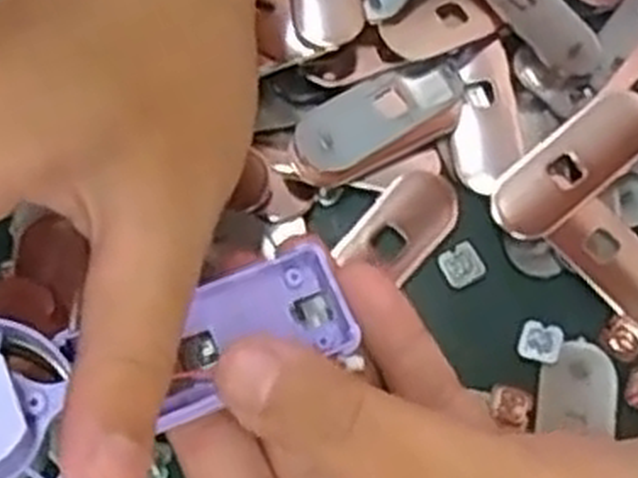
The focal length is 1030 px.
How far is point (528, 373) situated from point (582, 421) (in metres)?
0.017

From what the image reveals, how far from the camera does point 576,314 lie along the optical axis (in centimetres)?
26.2

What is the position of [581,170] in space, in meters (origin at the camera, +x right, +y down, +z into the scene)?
(0.068, -0.018, 0.267)

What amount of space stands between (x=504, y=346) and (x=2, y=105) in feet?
0.461

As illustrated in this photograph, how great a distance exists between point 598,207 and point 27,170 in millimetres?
151

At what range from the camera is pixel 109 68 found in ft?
0.620

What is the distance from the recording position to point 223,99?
0.207 metres

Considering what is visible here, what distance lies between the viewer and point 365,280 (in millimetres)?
218

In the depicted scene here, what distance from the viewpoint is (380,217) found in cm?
26.3

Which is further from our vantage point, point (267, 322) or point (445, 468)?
point (267, 322)

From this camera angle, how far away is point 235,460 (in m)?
0.204

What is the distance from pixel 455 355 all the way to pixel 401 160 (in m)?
0.053

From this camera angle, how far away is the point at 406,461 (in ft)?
0.584

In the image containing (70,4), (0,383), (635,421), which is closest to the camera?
(0,383)

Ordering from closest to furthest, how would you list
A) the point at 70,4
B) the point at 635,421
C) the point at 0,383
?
the point at 0,383
the point at 70,4
the point at 635,421

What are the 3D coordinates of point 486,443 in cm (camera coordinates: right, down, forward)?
(2.8, 3.5, 17.9)

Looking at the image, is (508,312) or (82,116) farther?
(508,312)

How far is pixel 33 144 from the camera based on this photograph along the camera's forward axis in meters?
0.175

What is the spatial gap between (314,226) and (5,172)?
0.110m

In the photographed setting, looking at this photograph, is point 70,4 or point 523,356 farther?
point 523,356

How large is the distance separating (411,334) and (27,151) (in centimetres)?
9.1

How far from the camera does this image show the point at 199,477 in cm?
20.3

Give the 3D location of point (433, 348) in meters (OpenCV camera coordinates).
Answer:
(0.025, 0.023, 0.224)
